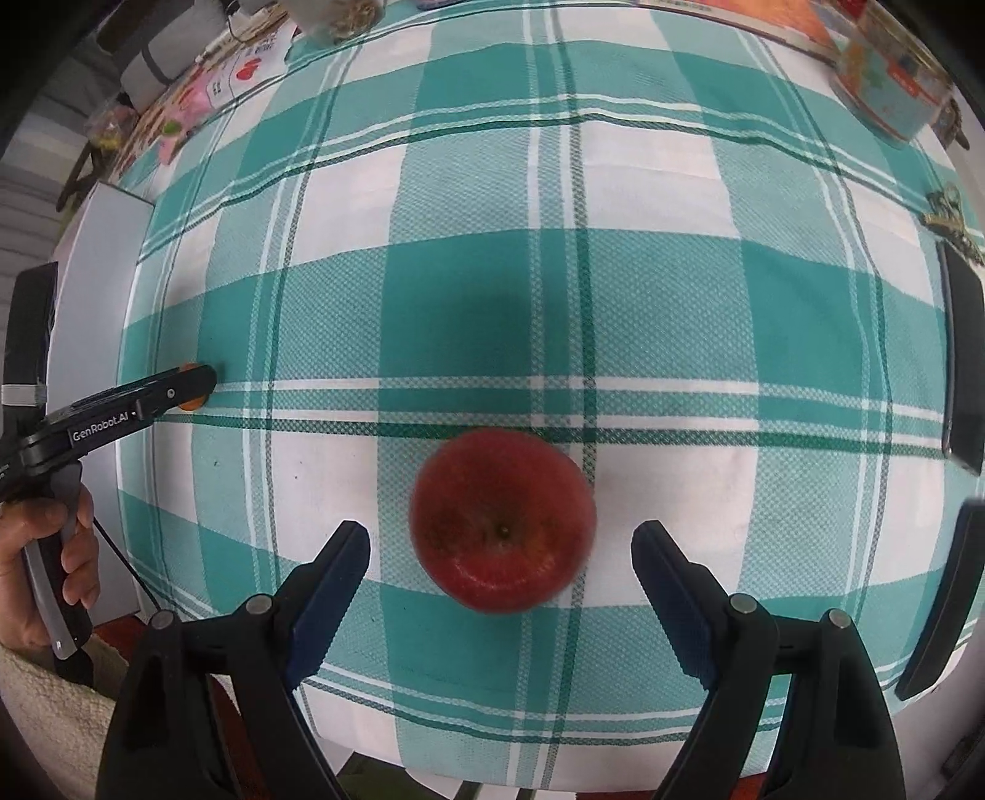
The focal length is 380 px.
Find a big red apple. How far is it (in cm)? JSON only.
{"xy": [500, 506], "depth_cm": 11.3}
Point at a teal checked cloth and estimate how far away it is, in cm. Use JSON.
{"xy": [620, 231], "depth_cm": 15.6}
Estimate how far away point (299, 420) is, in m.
0.19
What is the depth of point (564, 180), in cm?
16.1
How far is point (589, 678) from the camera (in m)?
0.16
